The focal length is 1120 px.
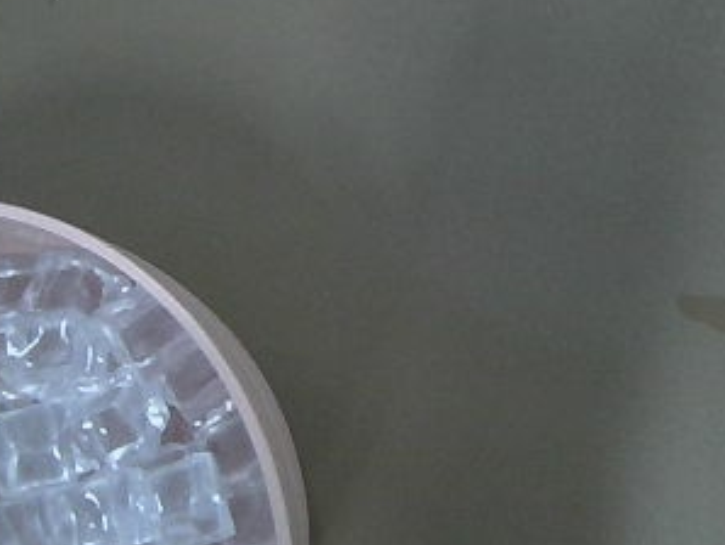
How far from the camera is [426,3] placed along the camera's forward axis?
376 millimetres

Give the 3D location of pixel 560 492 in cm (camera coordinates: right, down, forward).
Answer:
(6.5, 7.2, 36.9)

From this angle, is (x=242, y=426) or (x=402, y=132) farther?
(x=402, y=132)

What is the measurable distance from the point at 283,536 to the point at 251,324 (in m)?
0.112

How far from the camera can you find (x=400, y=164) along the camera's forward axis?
0.380 meters

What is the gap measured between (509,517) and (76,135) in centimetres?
20.1

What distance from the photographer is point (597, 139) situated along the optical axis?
1.188 feet

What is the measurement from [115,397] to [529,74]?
165 millimetres

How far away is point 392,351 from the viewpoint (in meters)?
0.382

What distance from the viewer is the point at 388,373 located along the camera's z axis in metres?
0.383

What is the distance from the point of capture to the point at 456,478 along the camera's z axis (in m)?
0.378

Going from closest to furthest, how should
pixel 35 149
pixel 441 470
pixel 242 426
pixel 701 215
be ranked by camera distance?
pixel 242 426
pixel 701 215
pixel 441 470
pixel 35 149

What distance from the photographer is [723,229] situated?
0.353 m

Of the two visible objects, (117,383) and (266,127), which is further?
(266,127)

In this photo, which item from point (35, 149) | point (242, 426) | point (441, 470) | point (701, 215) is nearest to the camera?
point (242, 426)

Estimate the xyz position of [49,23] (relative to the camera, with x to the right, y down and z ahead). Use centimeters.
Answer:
(-11.2, -9.0, 41.2)

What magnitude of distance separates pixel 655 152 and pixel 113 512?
0.655 feet

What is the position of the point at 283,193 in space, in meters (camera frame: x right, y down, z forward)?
(-0.027, -0.027, 0.391)

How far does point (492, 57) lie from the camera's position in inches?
14.58

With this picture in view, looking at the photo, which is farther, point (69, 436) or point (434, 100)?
point (434, 100)

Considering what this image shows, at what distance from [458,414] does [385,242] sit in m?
0.063

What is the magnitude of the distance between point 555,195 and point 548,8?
63 millimetres

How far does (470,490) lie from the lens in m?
0.377
